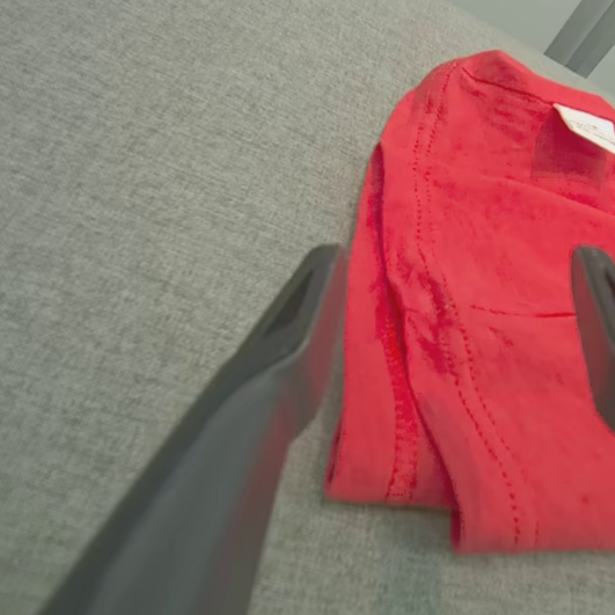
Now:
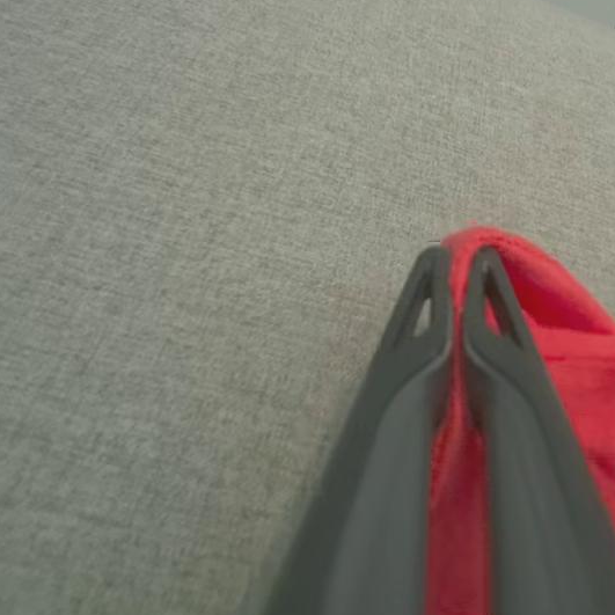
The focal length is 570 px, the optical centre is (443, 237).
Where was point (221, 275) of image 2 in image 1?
[137, 177]
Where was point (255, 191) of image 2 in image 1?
[178, 114]
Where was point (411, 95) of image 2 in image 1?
[337, 63]
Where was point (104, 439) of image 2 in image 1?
[5, 297]
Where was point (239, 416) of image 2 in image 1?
[140, 296]
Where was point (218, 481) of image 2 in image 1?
[113, 347]
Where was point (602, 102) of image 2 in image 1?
hidden
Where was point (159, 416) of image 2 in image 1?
[62, 285]
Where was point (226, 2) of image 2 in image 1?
out of view
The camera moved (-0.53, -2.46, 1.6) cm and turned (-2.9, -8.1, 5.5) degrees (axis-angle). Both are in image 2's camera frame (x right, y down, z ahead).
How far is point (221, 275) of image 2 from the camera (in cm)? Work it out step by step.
Same point in image 1: (137, 177)
Lens distortion: small
With the camera's turn undone = (137, 177) rotated by (2.9, 8.1, -5.5) degrees = (227, 177)
Disparity in y = 177 - 275 = -98 px
Pixels from centre = 177 - 237 = -60 px
Depth = (focal length * move down - pixels from centre * move ahead) / disparity = (570 * (-2.46) - (-60) * 1.6) / (-98) = (-1402.2 - (-96)) / (-98) = -1306.2 / (-98) = 13.3 cm
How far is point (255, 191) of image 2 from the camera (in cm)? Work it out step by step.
Same point in image 1: (178, 114)
Lens distortion: small
With the camera's turn undone = (178, 114) rotated by (2.9, 8.1, -5.5) degrees = (257, 112)
Disparity in y = 112 - 191 = -79 px
Pixels from centre = 112 - 237 = -125 px
Depth = (focal length * move down - pixels from centre * move ahead) / disparity = (570 * (-2.46) - (-125) * 1.6) / (-79) = (-1402.2 - (-200)) / (-79) = -1202.2 / (-79) = 15.2 cm
